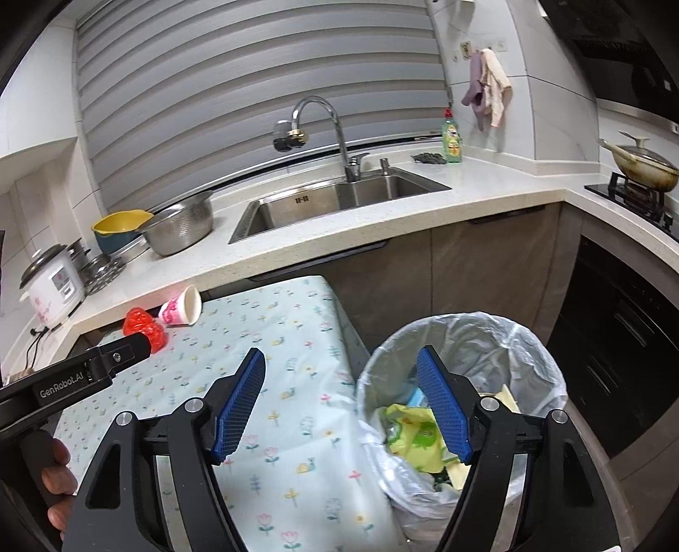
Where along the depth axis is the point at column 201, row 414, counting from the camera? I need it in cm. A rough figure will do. 7cm, roughly.
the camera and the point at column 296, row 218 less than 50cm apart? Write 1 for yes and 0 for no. 0
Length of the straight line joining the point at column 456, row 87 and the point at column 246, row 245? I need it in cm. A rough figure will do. That's roughly 109cm.
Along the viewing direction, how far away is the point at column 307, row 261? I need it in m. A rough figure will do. Looks like 0.52m.
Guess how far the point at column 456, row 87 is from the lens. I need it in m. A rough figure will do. 0.83m, roughly.
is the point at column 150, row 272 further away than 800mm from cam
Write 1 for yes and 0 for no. 0
